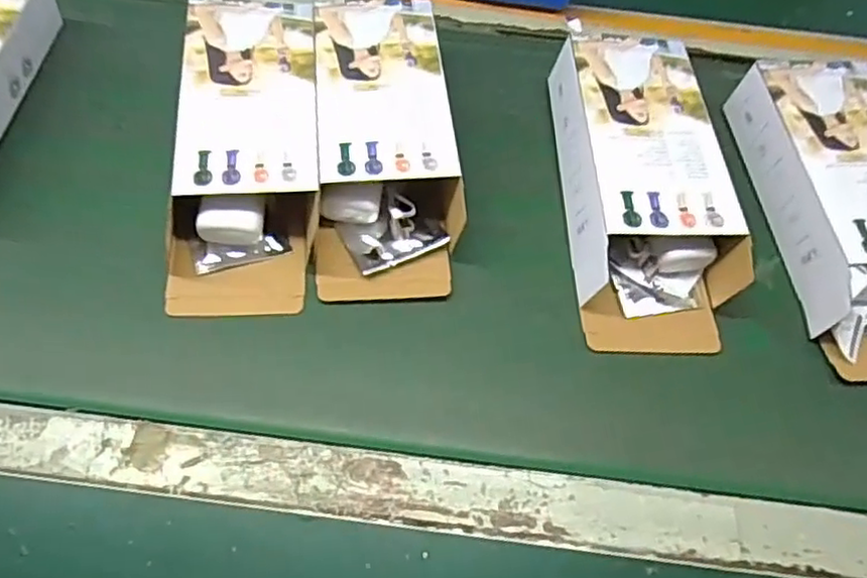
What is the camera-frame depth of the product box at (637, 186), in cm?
49.1
